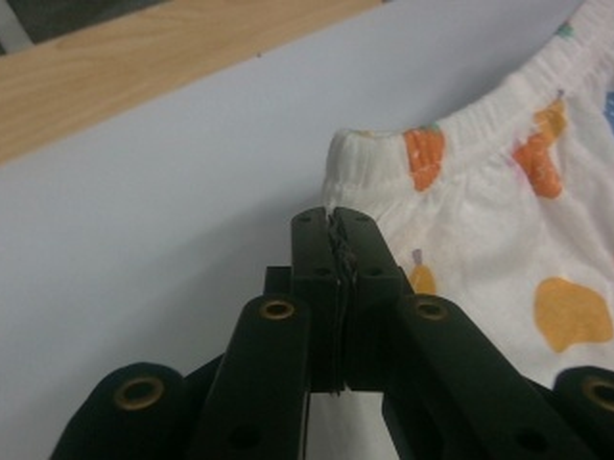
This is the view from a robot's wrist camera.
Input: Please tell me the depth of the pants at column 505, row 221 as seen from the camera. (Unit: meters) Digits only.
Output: 0.138
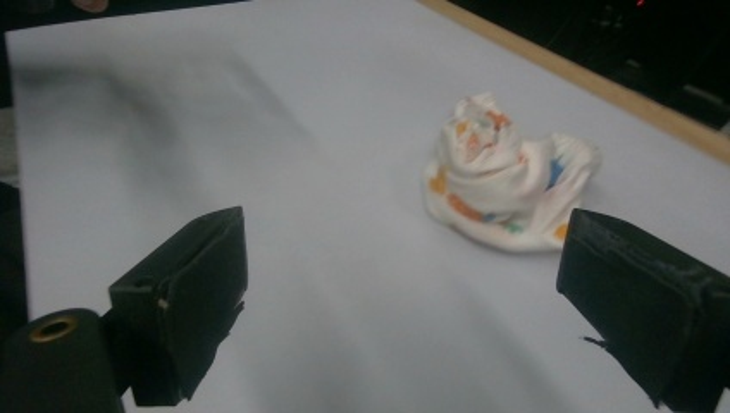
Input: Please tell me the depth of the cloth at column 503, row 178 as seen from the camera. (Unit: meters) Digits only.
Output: 0.225
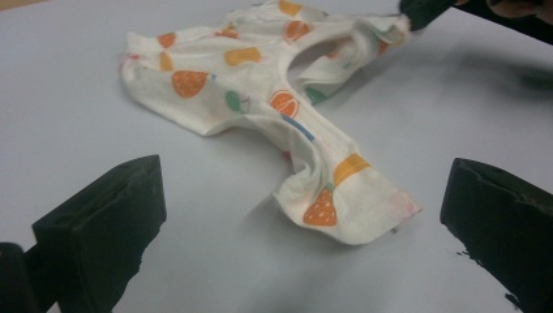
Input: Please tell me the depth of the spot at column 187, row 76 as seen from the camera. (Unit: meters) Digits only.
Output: 0.212
